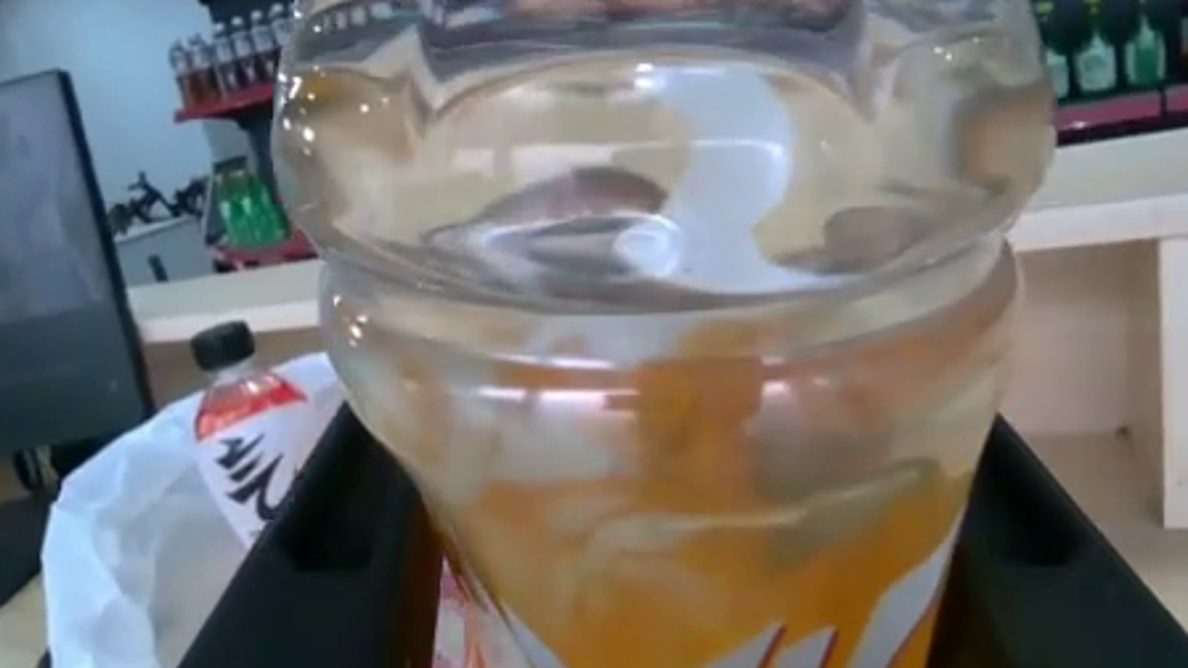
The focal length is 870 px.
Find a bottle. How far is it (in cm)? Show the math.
Pixel: (258, 417)
Endpoints: (196, 465), (284, 380)
Apparent size = sqrt((284 - 196)^2 + (465 - 380)^2) = 122 px
Real size ≈ 5.5 cm
Distance = focal length * real size / apparent size = 870 * 5.5 / 122 = 39.2 cm
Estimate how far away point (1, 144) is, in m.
0.609
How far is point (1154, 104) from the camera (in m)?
1.403
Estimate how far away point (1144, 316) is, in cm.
40.8
